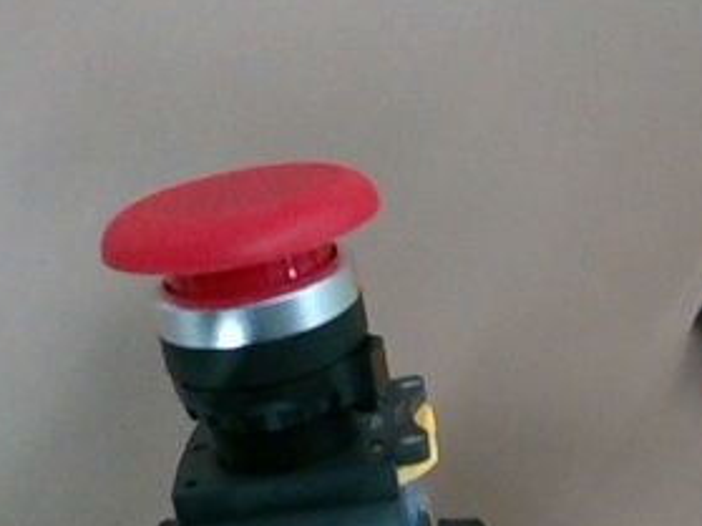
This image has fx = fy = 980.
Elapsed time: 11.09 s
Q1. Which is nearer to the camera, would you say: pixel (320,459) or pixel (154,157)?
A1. pixel (320,459)

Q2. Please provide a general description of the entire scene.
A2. A push button with a wide red cap stands tilted in front of a plain greyish-beige background. Beneath the cap are a silver ring and a black body, with a small yellow part on the right side. A small dark object is partly visible at the right edge of the photo.

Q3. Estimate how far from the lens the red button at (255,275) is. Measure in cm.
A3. 13.5 cm

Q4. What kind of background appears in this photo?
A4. A plain greyish-beige surface

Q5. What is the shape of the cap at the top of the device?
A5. Rounded, like a mushroom head

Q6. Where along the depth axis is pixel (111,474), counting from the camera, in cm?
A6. 41.6 cm

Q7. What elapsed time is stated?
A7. 11.09 s

